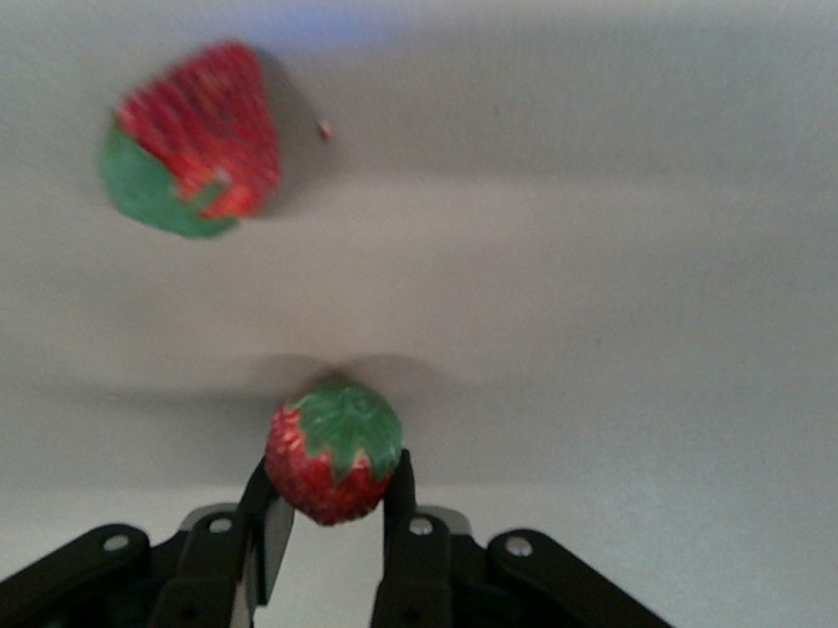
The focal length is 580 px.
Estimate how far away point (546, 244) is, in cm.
13.9
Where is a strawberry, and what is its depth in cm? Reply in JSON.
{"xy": [332, 450], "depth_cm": 13.2}
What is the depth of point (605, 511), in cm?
17.9
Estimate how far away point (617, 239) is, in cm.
13.9
